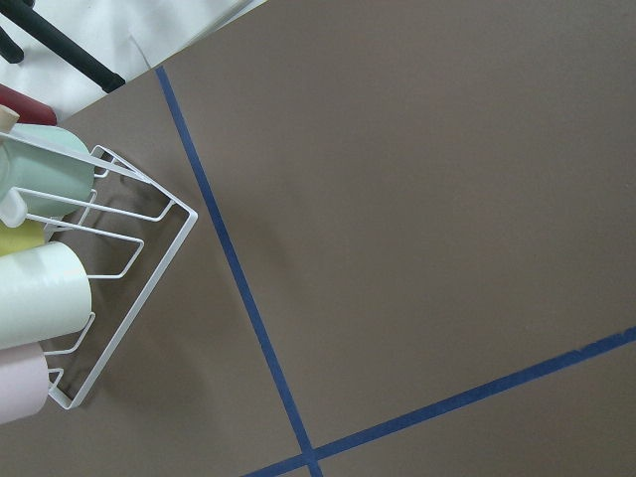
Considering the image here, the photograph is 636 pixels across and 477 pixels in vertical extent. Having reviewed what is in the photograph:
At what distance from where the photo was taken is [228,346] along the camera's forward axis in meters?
0.421

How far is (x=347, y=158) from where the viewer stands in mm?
408

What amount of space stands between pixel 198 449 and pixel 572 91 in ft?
1.451

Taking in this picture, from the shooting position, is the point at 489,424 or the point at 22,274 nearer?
the point at 22,274

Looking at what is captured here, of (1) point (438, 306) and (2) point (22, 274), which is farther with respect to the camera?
(1) point (438, 306)

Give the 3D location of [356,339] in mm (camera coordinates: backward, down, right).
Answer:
(-393, 84, 32)

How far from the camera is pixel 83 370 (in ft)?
1.488

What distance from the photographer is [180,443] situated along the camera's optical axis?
42.4 cm

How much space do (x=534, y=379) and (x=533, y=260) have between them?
92 millimetres

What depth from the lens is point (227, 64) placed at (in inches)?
17.52

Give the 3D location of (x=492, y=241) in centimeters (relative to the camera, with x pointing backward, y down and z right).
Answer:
(-37.4, 0.1, 14.1)

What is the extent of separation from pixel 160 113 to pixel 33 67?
31.1cm

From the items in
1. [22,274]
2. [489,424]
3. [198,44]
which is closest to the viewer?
[22,274]

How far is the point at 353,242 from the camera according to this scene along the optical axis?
0.401 m

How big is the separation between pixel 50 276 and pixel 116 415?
17.5 centimetres

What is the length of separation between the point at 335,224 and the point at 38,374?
0.866 feet

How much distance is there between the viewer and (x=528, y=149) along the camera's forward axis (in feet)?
1.224

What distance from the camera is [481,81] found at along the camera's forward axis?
0.386 m

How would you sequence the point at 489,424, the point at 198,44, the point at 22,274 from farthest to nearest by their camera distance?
the point at 198,44 → the point at 489,424 → the point at 22,274

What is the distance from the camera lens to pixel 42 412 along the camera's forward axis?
1.517ft

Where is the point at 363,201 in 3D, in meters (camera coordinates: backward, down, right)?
(-0.402, -0.035, 0.039)

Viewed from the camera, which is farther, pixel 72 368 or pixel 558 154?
pixel 72 368

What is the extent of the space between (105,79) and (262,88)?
9.52 inches
